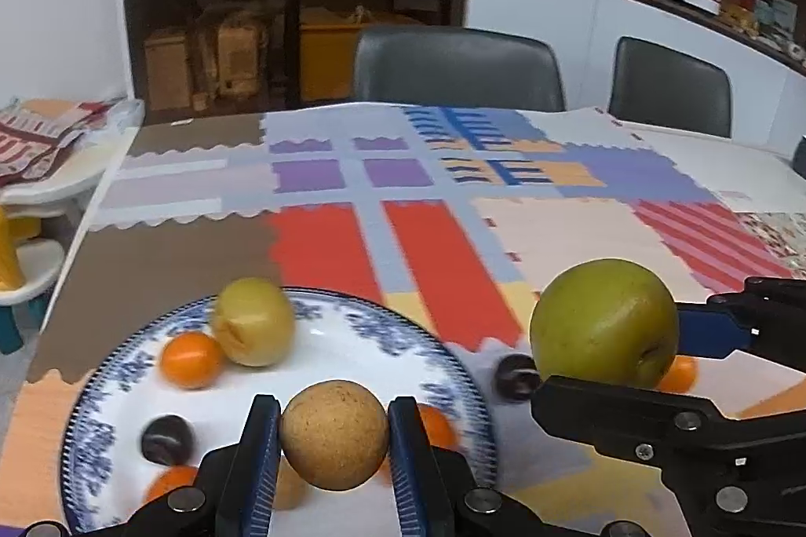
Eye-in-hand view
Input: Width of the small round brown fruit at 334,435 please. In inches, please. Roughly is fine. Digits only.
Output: 1
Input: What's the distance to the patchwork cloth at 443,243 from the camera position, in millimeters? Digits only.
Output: 380
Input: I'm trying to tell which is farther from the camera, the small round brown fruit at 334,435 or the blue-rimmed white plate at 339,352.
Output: blue-rimmed white plate
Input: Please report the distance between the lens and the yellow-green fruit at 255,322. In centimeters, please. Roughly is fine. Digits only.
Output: 25
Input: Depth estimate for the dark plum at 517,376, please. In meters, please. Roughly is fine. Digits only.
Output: 0.25
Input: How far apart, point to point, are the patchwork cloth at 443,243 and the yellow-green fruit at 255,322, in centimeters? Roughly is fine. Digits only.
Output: 19
